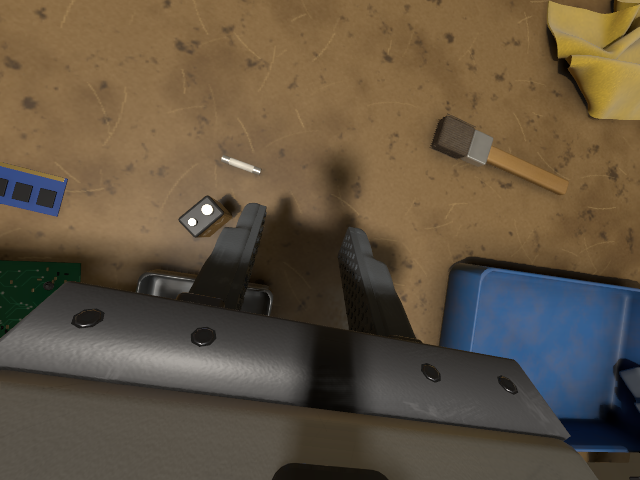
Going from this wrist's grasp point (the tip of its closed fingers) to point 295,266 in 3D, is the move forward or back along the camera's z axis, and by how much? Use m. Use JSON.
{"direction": "forward", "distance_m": 0.094}

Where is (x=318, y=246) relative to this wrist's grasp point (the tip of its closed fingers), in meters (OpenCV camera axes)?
(0.007, 0.010, 0.097)

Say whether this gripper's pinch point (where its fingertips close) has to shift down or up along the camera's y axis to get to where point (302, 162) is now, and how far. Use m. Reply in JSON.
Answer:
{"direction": "up", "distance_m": 0.063}

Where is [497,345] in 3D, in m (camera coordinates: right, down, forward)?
(0.176, 0.105, 0.280)

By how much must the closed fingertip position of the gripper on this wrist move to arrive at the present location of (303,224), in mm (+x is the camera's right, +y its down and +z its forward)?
(-6, -9, 95)

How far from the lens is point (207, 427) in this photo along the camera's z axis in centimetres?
4.2

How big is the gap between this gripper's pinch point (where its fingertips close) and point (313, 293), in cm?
11.0

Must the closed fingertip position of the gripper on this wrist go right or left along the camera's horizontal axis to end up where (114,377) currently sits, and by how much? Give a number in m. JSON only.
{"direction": "left", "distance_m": 0.024}

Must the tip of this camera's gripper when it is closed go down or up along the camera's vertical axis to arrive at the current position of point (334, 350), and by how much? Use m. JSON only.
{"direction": "down", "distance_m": 0.029}

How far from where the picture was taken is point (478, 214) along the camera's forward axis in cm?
27.6

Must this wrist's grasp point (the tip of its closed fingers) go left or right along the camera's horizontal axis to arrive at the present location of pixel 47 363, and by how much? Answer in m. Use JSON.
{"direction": "left", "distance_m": 0.034}

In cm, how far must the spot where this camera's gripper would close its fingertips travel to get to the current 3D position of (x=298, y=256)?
9.7

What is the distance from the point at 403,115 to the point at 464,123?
2.18 inches

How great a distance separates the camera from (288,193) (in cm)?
24.4

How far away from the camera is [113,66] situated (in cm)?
21.9

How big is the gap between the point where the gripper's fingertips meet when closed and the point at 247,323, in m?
0.094

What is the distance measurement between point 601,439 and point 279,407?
1.267 ft

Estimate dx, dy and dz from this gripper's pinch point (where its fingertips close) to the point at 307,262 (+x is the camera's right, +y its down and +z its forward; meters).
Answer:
(-0.002, 0.024, 0.096)

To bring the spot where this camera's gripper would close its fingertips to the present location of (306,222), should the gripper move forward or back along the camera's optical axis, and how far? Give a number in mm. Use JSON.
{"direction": "forward", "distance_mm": 95}
